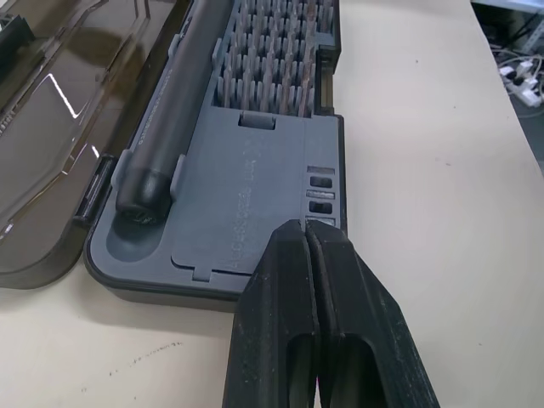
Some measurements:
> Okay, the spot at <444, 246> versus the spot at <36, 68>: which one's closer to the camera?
the spot at <444, 246>
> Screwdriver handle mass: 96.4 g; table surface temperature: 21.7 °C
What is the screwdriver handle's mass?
96.4 g
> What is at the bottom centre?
It is the black two-fingered gripper.
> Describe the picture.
A black gripper reaches over an open grey case holding a screwdriver and rows of bits on a pale tabletop.
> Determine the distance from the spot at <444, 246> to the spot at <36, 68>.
about 7.6 in
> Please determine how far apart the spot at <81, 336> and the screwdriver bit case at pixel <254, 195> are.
about 2.7 in
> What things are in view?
Screwdriver, bits, open case, clear lid, table, gripper, cables
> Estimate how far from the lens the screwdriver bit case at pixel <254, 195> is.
about 4.4 in
